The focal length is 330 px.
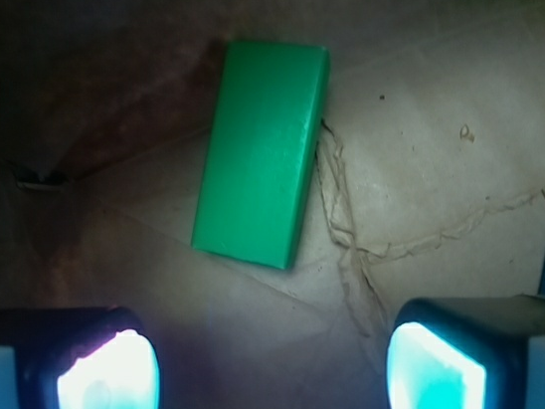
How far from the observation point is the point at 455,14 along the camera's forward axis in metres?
0.132

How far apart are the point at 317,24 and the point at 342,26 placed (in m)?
0.010

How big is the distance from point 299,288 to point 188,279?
44mm

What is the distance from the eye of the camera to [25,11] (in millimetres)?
79

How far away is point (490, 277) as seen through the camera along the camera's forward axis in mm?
115

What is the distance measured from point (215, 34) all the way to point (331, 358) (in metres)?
0.127

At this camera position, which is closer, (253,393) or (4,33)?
(4,33)

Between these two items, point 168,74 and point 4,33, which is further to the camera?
point 168,74

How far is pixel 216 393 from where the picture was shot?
0.118m

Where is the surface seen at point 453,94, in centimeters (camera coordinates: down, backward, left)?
(-4.4, -13.1, -7.3)

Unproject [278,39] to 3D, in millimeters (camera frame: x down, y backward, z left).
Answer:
(-66, -131, -3)

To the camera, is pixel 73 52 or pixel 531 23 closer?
pixel 73 52

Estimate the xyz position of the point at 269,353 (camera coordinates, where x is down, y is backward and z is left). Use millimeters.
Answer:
(55, -119, 1)

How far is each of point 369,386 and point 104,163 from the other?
0.138m

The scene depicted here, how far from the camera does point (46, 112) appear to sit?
0.106 metres

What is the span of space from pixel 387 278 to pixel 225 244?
60 millimetres

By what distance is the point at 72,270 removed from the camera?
134 millimetres

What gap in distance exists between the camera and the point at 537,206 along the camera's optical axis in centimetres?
11.8

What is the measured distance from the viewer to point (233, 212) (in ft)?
0.363

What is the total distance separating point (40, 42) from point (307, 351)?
0.433 ft

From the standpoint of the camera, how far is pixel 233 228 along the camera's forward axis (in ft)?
0.361
